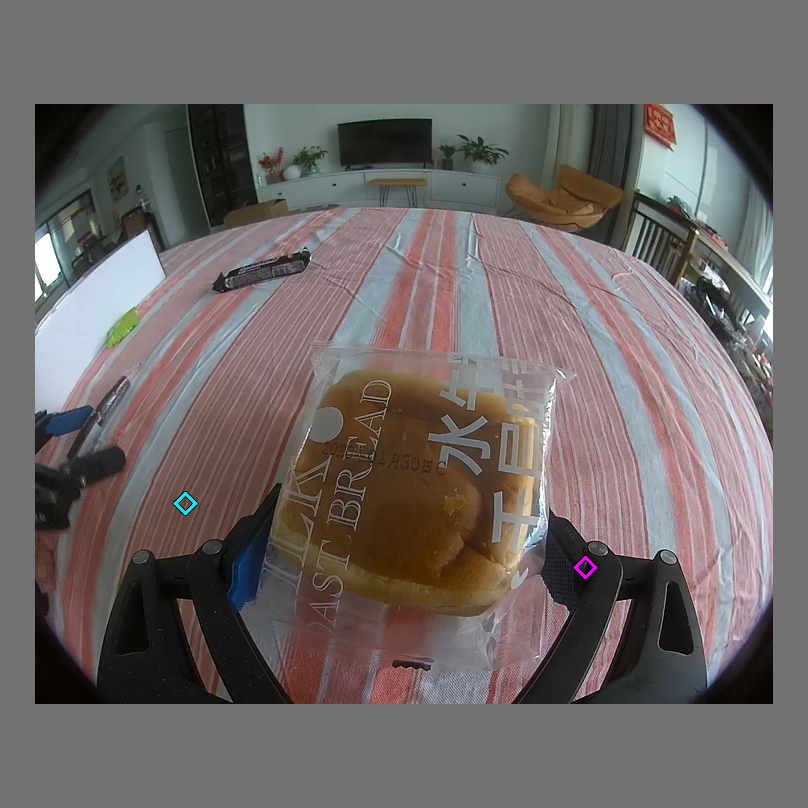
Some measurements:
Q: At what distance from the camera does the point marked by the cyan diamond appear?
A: Around 0.111 metres
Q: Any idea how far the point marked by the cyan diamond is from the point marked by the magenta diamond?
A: Around 0.173 metres
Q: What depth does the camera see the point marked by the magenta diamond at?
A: Around 0.061 metres
